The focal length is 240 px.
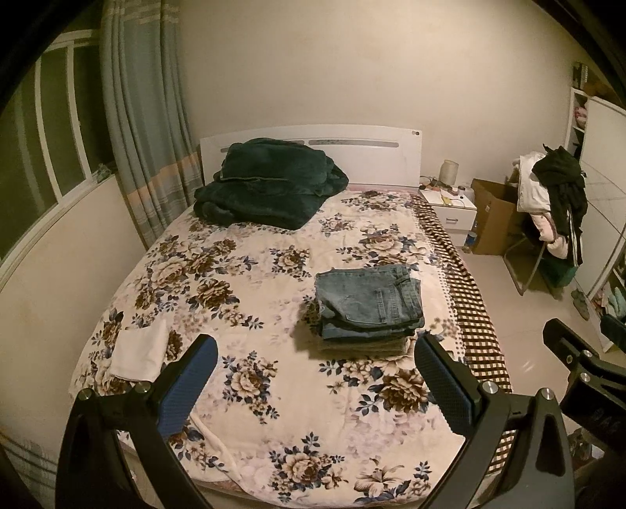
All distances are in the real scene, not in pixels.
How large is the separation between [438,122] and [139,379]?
2407mm

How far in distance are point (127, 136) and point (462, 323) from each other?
6.621 feet

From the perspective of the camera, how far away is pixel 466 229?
1735 millimetres

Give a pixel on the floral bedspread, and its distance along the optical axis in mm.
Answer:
(243,274), 1035 mm

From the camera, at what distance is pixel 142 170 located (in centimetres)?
119.7

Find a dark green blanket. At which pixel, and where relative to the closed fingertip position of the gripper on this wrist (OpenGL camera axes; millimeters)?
(270, 182), offset (-268, 523, -1227)

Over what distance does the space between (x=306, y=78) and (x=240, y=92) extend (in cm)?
52.2

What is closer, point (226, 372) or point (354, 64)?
point (226, 372)

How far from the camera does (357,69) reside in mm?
1311

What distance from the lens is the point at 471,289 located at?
905 mm

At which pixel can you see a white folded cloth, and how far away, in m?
(139,352), 0.670 m

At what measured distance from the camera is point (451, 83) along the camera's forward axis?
1.261 meters

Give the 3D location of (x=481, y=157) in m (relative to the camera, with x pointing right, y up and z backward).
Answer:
(1.503, 0.968, -1.630)

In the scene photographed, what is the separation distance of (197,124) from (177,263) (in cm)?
131.7

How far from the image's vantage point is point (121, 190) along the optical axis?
1.124m

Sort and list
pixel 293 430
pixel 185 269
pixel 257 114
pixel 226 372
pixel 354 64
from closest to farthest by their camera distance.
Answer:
pixel 293 430
pixel 226 372
pixel 185 269
pixel 354 64
pixel 257 114

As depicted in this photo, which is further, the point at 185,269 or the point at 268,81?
the point at 268,81

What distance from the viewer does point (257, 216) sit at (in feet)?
4.299

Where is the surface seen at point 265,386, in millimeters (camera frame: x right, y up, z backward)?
(-154, -372, -660)

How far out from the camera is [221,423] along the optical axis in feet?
1.846
